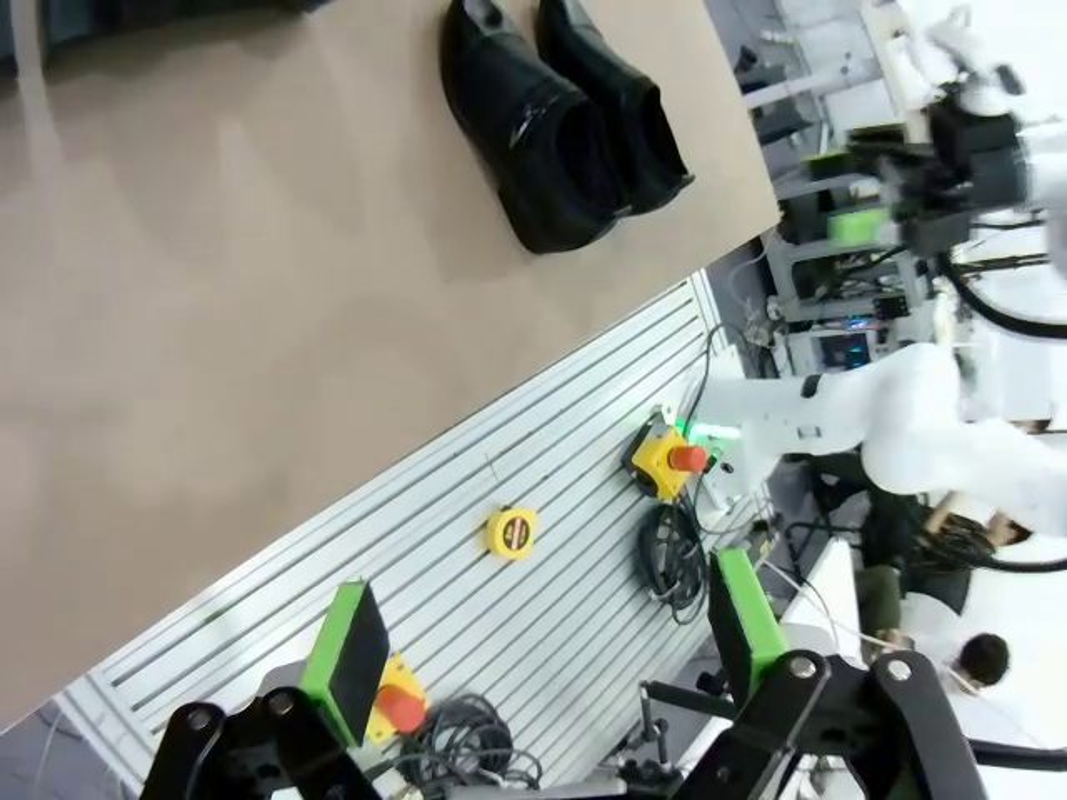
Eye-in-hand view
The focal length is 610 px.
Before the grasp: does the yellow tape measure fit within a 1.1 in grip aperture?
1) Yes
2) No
2) No
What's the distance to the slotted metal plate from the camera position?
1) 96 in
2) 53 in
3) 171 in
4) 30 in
4) 30 in
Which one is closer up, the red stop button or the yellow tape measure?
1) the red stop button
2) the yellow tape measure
2) the yellow tape measure
